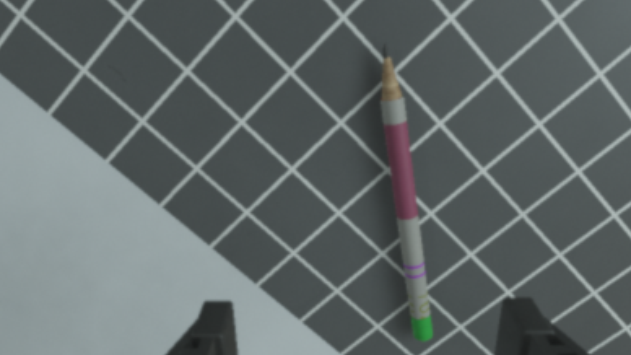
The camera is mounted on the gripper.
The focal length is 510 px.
Is the gripper's aim off the pen near 405,199 by no more than 2 inches?
a: Yes b: No
a

Side offset from my fingertips to pixel 150,323?
a: 3.5 inches to the left b: 3.5 inches to the right
a

How far away is pixel 560,157 from the hand's fingertips?
a: 2.5 inches b: 4.5 inches
b

The pen near 405,199 is how far from the camera?
a: 7.7 inches b: 12.3 inches
a

Tell me whether the jaws would still fall short of pixel 150,323 once pushed 2.1 inches along their axis.
a: Yes b: No
a

